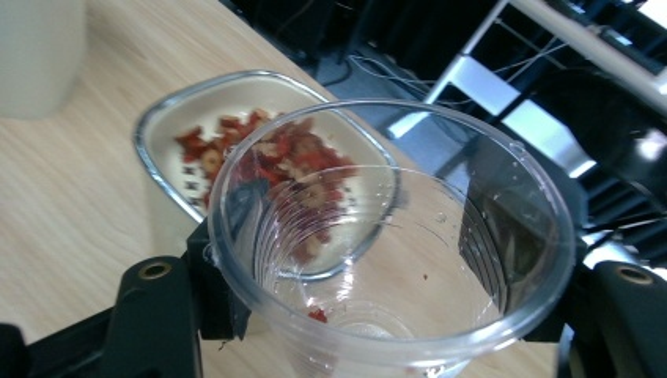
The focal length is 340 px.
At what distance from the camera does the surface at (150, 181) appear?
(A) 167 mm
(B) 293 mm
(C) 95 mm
(A) 167 mm
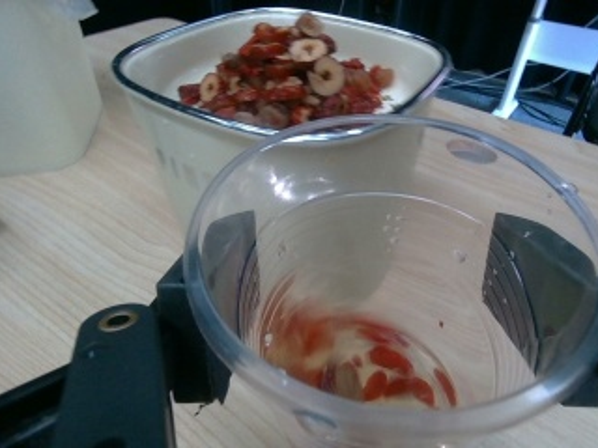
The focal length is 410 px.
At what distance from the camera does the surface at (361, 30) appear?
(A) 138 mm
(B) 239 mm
(B) 239 mm
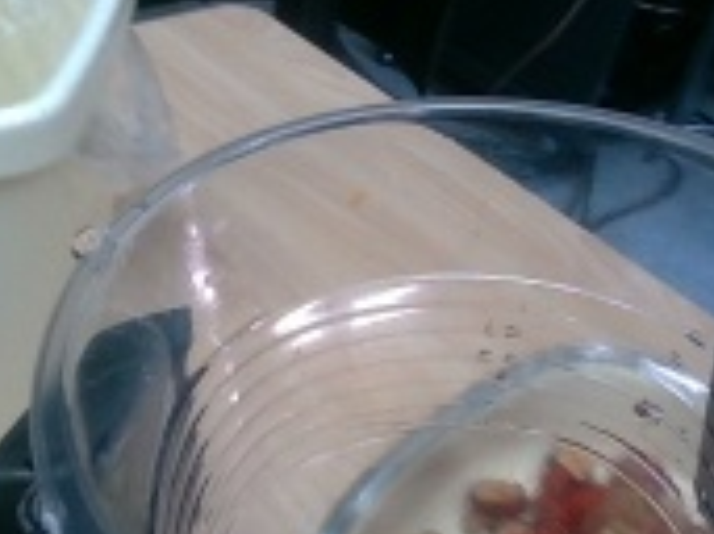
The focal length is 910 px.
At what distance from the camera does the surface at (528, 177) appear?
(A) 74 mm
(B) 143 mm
(B) 143 mm
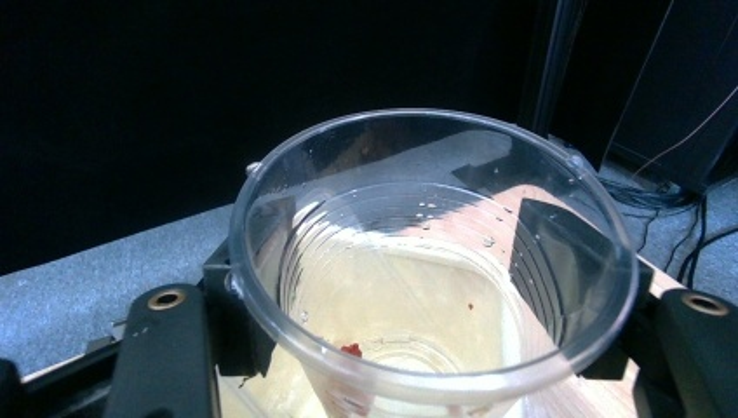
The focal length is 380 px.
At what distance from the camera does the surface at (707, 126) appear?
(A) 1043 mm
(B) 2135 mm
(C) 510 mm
(A) 1043 mm
